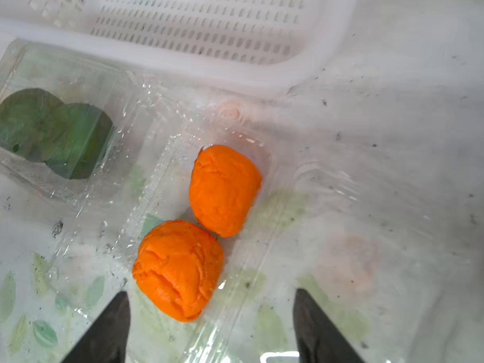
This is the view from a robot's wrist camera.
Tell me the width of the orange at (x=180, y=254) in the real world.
around 0.062 m
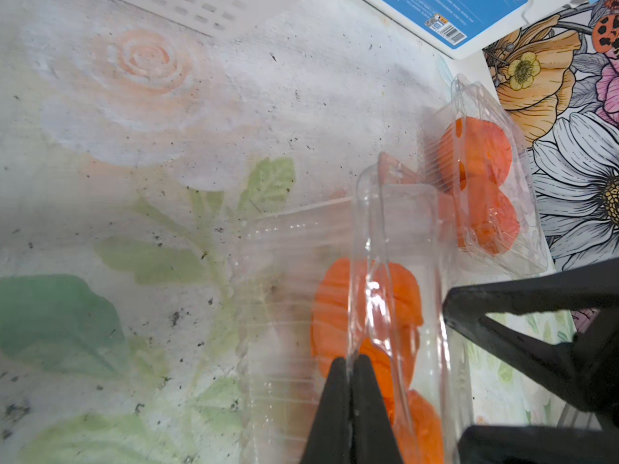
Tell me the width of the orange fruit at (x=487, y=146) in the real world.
around 0.074 m
